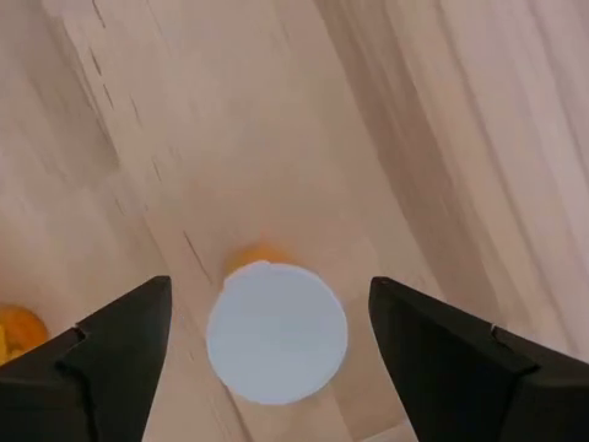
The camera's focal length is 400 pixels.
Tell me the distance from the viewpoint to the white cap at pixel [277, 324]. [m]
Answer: ~0.123 m
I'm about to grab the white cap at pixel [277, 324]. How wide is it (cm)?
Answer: ~4.4 cm
